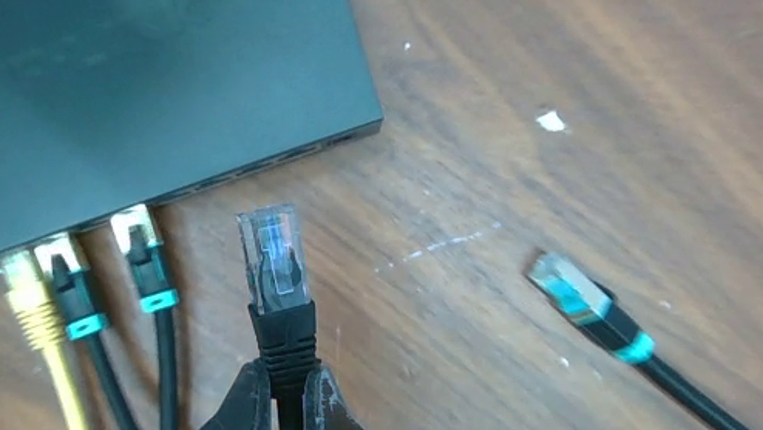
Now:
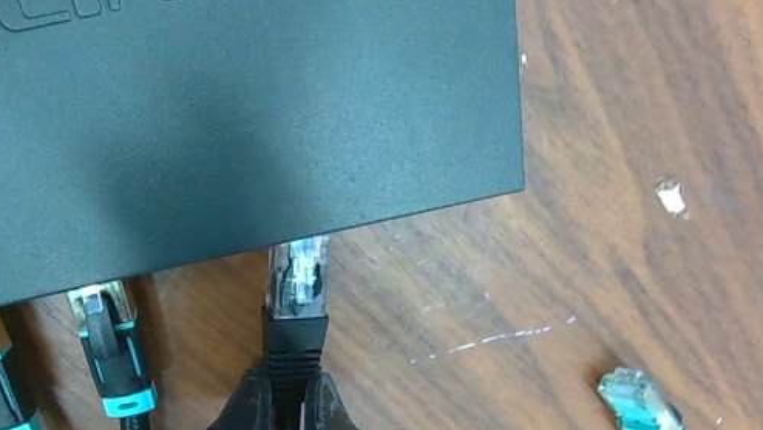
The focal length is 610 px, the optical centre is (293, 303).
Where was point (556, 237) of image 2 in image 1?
[465, 162]
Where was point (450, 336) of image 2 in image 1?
[401, 247]
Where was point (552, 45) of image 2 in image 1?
[425, 33]
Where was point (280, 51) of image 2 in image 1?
[227, 53]
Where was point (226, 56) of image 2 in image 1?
[198, 61]
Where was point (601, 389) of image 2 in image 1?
[536, 279]
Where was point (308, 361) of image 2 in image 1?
moved
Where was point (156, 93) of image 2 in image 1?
[163, 88]
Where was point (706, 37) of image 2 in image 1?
[538, 7]
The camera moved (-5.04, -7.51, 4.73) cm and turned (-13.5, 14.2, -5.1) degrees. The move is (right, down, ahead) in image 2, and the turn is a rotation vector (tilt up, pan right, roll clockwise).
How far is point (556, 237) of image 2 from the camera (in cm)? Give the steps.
In image 1: (465, 162)
Lens distortion: small
Without the rotation = (465, 162) rotated by (13.5, -14.2, 5.1) degrees = (335, 18)
Disparity in x = 335 - 556 = -221 px
Pixels from centre = 335 - 293 = 42 px
Depth = (focal length * move right - pixels from centre * move ahead) / disparity = (610 * (-5.04) - 42 * 4.73) / (-221) = (-3074.4 - 198.66) / (-221) = -3273.06 / (-221) = 14.8 cm
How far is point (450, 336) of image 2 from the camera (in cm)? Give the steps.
In image 1: (401, 247)
Lens distortion: small
Without the rotation = (401, 247) rotated by (13.5, -14.2, 5.1) degrees = (261, 101)
Disparity in y = 101 - 336 = -235 px
Pixels from centre = 101 - 303 = -202 px
Depth = (focal length * move down - pixels from centre * move ahead) / disparity = (610 * (-7.51) - (-202) * 4.73) / (-235) = (-4581.1 - (-955.46)) / (-235) = -3625.64 / (-235) = 15.4 cm
